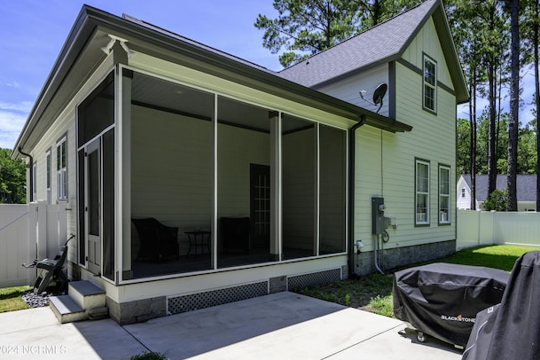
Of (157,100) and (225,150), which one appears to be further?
(225,150)

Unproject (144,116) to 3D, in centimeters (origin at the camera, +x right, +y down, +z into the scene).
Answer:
(-242, -123, 680)

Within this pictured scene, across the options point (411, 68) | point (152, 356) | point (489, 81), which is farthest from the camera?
point (489, 81)

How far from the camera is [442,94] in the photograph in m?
10.3

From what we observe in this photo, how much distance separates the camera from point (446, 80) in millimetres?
10476

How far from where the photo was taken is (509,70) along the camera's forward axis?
64.9 ft

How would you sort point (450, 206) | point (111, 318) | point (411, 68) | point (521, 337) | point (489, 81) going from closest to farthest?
point (521, 337) < point (111, 318) < point (411, 68) < point (450, 206) < point (489, 81)

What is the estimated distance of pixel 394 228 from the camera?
7.95m

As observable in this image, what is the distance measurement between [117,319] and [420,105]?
838 centimetres

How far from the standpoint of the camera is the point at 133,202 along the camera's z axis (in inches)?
257

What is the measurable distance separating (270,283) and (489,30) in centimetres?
1763

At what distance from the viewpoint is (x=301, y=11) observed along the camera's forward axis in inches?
708

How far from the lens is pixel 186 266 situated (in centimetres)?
542

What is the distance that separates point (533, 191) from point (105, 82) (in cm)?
3256

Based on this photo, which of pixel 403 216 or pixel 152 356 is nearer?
pixel 152 356

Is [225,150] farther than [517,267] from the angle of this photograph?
Yes

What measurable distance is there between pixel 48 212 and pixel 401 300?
19.1 ft

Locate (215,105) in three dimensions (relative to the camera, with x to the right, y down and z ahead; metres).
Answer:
(-0.74, -1.00, 4.72)

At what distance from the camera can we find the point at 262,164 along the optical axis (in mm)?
8850

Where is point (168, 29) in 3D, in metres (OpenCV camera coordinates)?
(-2.20, -3.27, 7.65)

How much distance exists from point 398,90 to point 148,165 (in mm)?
5820

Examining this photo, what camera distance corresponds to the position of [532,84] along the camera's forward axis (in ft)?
71.8

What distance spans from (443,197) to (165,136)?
7827mm
